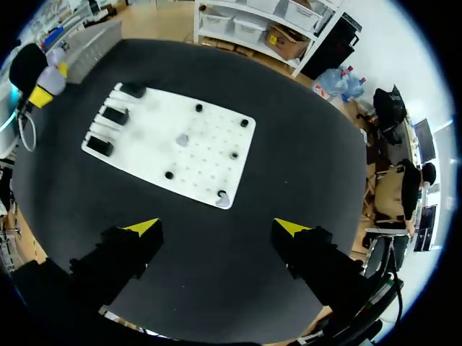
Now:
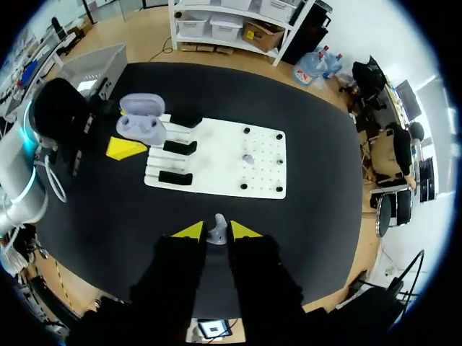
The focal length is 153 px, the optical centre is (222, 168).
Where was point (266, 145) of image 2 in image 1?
[220, 131]
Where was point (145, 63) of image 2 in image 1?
[138, 40]
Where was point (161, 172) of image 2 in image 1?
[91, 137]
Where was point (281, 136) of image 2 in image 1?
[246, 123]
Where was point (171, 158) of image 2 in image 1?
[109, 126]
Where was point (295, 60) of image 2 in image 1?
[316, 75]
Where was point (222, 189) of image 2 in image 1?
[144, 172]
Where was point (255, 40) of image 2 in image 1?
[277, 46]
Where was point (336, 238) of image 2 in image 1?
[305, 283]
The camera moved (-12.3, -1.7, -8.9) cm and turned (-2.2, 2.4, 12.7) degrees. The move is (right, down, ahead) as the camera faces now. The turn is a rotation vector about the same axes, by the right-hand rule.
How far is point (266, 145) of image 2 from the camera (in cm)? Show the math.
Same point in image 1: (220, 131)
Lens distortion: small
With the camera's turn undone = (220, 131) rotated by (2.2, -2.4, -12.7) degrees = (205, 127)
Disparity in x = 205 - 266 = -61 px
Pixels from centre = 205 - 222 = -17 px
Depth = (focal length * move right - pixels from centre * move ahead) / disparity = (153 * (-12.3) - (-17) * (-8.9)) / (-61) = (-1881.9 - 151.3) / (-61) = -2033.2 / (-61) = 33.3 cm
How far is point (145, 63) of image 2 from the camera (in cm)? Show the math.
Same point in image 1: (138, 40)
Lens distortion: too large to triangulate
Depth by eye ≈ 34.0 cm
